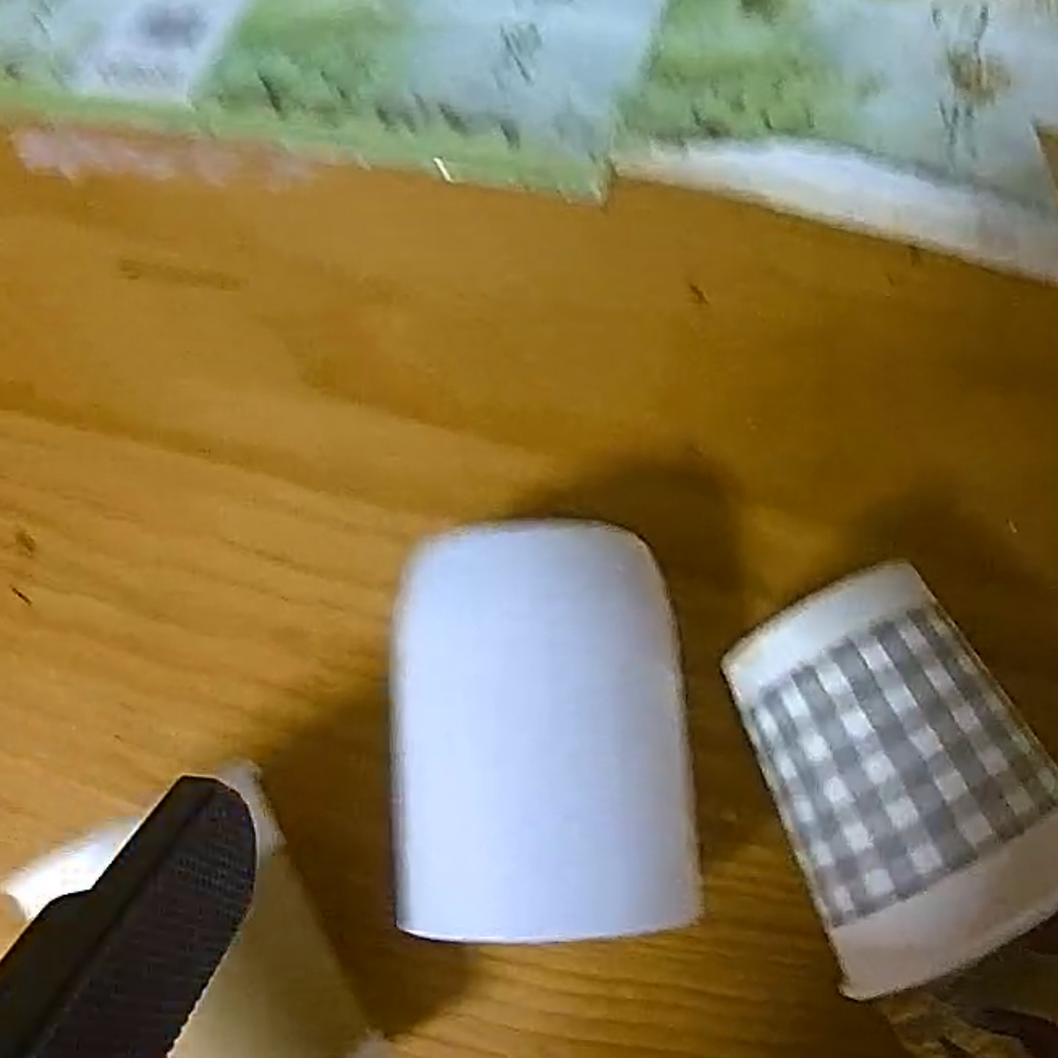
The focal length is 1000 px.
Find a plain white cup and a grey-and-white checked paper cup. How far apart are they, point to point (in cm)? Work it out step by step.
Plain white cup: at (544, 765), depth ≈ 19.2 cm
Grey-and-white checked paper cup: at (931, 817), depth ≈ 18.8 cm
Difference across the image ≈ 7.8 cm
Depth difference = 19.2 − 18.8 = 0.4 cm
Distance = √(difference across the image² + depth difference²) = √(7.8² + 0.4²) = 7.8 cm
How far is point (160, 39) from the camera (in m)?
0.305
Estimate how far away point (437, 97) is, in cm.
30.0
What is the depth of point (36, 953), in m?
0.070
